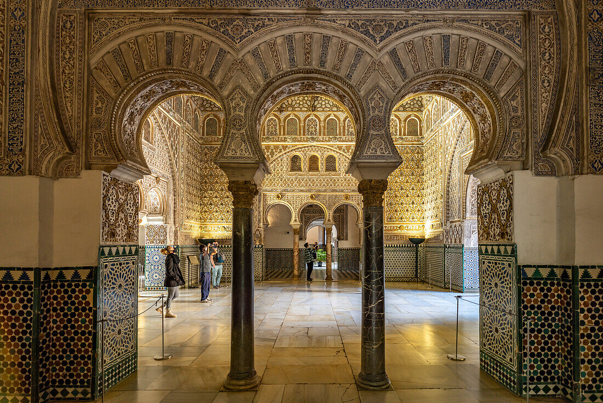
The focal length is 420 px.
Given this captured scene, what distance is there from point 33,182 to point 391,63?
389cm

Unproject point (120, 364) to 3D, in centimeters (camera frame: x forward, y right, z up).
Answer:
(460, -200, -180)

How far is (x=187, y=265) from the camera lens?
13.3 meters

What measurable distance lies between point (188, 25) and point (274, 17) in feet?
3.09

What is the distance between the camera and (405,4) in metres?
4.56

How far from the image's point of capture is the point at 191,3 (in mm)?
4551

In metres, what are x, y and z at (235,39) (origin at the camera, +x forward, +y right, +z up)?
(4.56, -0.72, 1.77)

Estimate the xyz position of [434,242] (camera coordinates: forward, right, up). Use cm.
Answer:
(1423, 454, -141)

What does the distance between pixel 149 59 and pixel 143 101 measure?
1.94 feet

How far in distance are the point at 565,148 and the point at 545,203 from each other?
0.60m

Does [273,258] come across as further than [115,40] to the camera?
Yes

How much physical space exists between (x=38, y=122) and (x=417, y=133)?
44.4 ft

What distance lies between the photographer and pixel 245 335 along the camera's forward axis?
14.6ft

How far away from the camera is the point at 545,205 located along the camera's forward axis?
4.36 m

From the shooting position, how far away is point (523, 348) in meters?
4.23

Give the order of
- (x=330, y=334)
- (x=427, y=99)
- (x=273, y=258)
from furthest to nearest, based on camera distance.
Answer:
(x=273, y=258) > (x=427, y=99) > (x=330, y=334)

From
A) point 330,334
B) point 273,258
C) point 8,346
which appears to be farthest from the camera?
point 273,258

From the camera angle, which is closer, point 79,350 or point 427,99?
point 79,350

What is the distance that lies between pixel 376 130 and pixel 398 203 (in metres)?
11.3

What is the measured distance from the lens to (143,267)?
12.3 meters

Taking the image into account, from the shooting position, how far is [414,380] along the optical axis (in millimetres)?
4570

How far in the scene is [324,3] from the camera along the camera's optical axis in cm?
457

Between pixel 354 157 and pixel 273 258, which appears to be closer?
pixel 354 157
